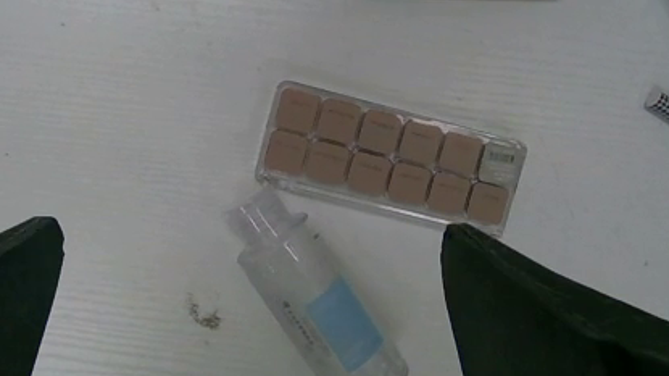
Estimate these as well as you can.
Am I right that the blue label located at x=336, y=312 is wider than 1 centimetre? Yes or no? yes
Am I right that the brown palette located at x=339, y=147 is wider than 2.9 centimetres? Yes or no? yes
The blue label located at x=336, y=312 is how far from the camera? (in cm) 28.5 centimetres
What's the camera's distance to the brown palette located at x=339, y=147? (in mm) 305 millimetres
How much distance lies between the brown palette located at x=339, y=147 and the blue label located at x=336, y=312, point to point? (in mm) 77 millimetres
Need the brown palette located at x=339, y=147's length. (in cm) 12.5 centimetres
